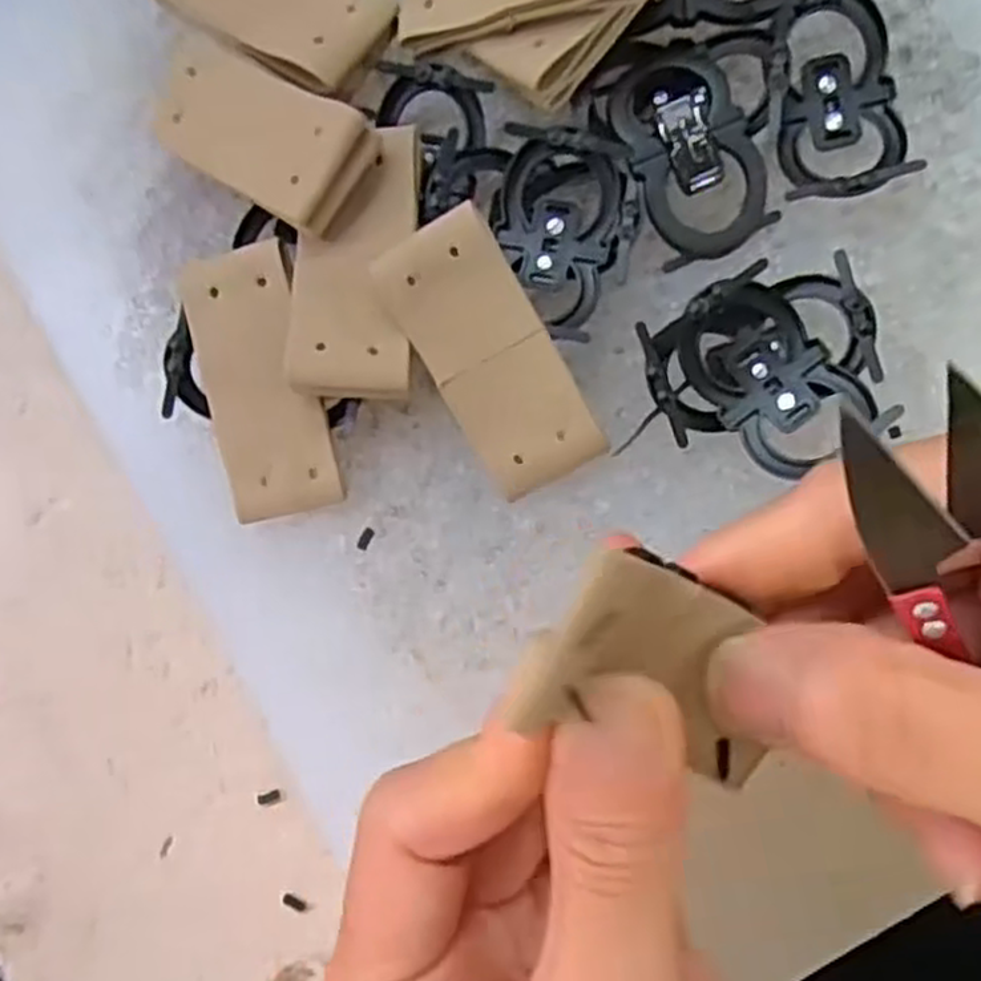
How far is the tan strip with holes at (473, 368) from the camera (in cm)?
20.7
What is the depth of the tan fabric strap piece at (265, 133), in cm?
22.0
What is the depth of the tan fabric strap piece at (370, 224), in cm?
21.2
